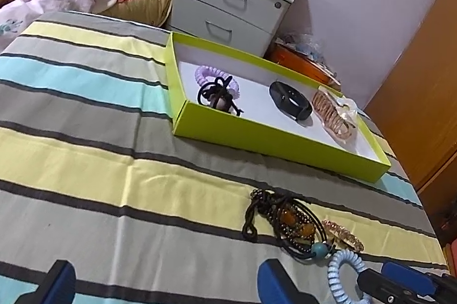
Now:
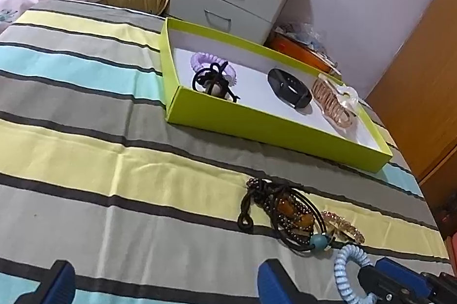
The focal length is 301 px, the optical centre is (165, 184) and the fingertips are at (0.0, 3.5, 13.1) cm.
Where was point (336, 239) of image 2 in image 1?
[337, 247]
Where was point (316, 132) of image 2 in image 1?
[317, 144]
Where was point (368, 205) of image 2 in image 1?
[367, 214]
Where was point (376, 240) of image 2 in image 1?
[375, 248]
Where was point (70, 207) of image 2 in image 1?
[82, 216]
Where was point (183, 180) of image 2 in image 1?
[189, 191]
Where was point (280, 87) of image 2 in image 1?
[281, 100]
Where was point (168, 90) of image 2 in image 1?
[175, 103]
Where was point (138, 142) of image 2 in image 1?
[146, 154]
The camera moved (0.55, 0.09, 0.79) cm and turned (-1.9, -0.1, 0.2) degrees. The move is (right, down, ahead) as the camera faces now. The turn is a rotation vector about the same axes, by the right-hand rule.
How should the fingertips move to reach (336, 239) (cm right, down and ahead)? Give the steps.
Match in image 1: (337, 247)
Lens distortion: too large to triangulate
Depth ≈ 21.7 cm
Right of the camera ≈ 14.2 cm
Down from the camera ≈ 4.5 cm
Offset = (right, down, depth) - fingertips = (14.2, 4.5, 21.7) - (0.0, 3.5, 13.1) = (14.2, 1.0, 8.6) cm
Between the fingers? no
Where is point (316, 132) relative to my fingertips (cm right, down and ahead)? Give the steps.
Match in image 1: (317, 144)
Lens distortion: too large to triangulate
Depth ≈ 24.7 cm
Right of the camera ≈ 13.8 cm
Down from the camera ≈ -4.7 cm
Offset = (right, down, depth) - fingertips = (13.8, -4.7, 24.7) - (0.0, 3.5, 13.1) = (13.8, -8.2, 11.6) cm
Between the fingers? no
